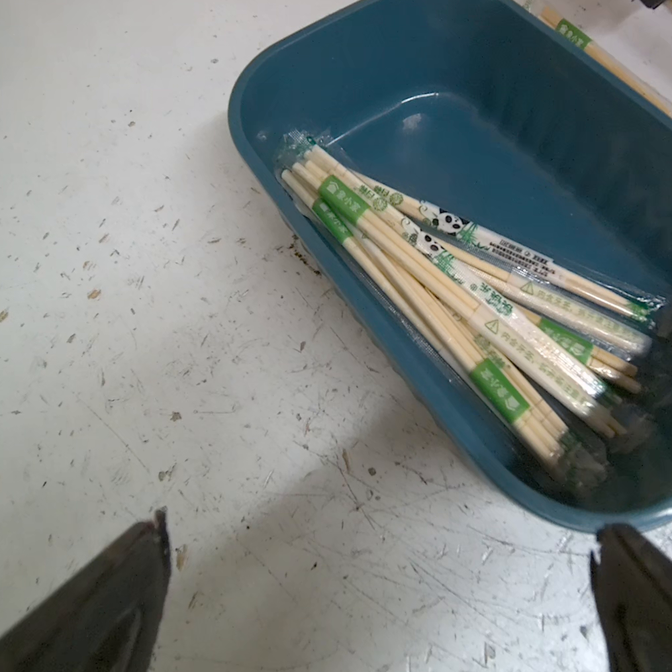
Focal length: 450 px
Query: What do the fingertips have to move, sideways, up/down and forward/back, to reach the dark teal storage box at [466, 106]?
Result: 5.5 centimeters to the right, 5.7 centimeters up and 25.3 centimeters forward.
